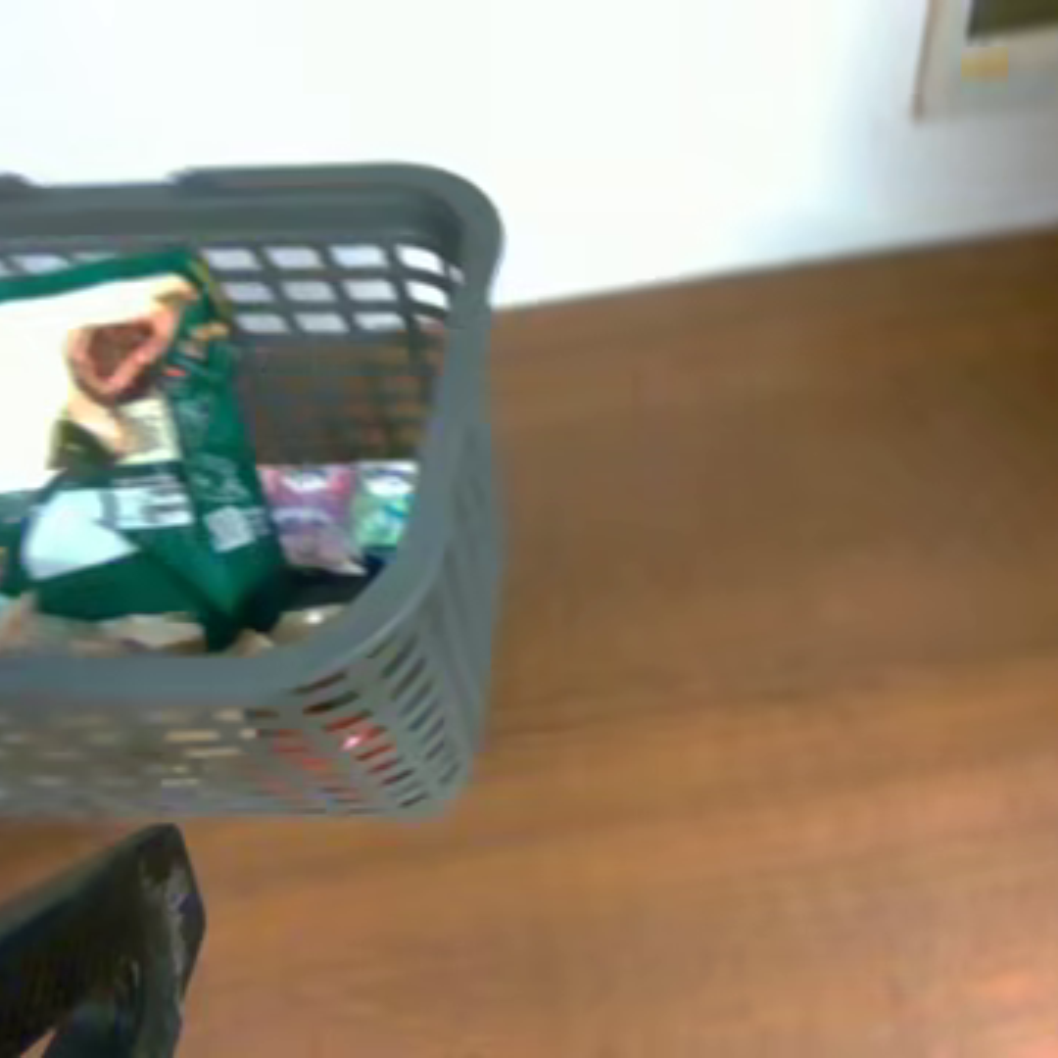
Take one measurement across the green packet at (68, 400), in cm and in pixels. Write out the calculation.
True span ≈ 19.5 cm
Endpoints: (41, 278), (115, 614)
Span in the image = sqrt((115 - 41)^2 + (614 - 278)^2) = 344 px
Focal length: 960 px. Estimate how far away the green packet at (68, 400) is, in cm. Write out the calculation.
Distance = focal length * true span / span in the image = 960 * 19.5 / 344 = 54.4 cm
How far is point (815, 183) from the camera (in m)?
0.808
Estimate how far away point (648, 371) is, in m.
0.795
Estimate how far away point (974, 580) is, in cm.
66.5
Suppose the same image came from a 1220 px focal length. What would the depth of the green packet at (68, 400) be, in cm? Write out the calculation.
Distance = focal length * true span / span in the image = 1220 * 19.5 / 344 = 69.2 cm
